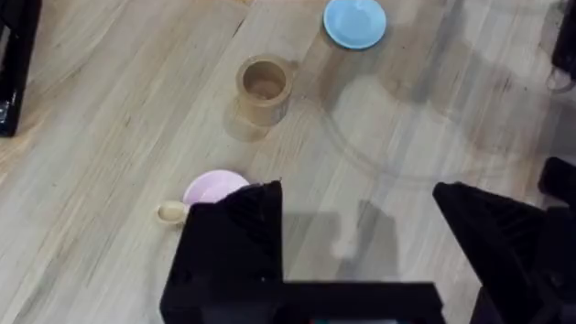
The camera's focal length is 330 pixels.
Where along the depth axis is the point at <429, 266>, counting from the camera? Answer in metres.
0.367 m
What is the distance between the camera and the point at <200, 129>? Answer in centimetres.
38.2 cm
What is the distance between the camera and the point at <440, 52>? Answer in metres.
0.430 m
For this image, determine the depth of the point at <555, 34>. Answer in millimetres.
450 mm
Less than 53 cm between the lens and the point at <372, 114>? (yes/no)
yes
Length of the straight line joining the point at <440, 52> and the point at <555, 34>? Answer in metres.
0.166 m
